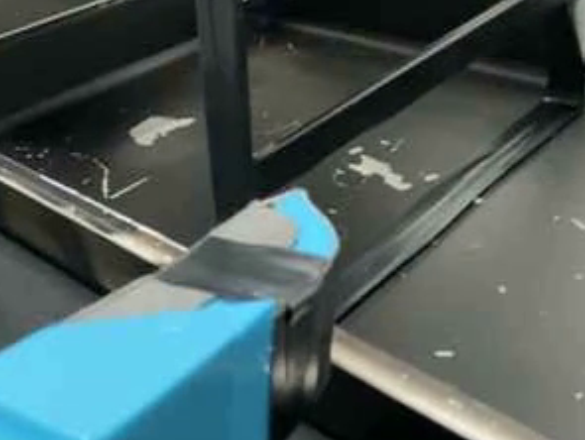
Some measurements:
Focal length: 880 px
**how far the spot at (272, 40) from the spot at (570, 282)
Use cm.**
approx 26.3 cm

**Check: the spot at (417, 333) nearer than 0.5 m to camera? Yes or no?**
yes

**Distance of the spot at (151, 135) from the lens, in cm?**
Approximately 42.0 cm.

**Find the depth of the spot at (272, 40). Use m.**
It's about 0.522 m away.

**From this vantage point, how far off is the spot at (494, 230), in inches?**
13.5 in, roughly.

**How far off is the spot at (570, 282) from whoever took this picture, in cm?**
The depth is 31.6 cm.

